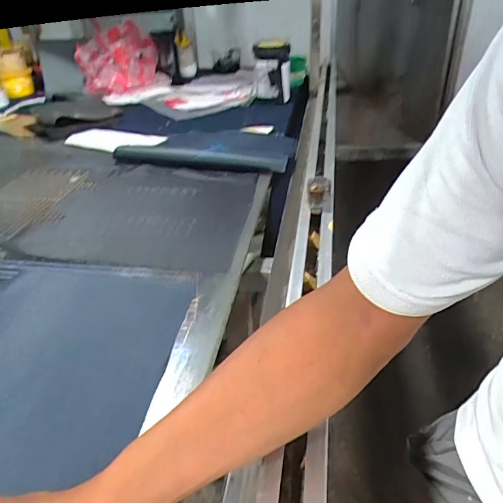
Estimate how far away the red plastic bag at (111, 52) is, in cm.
123.1
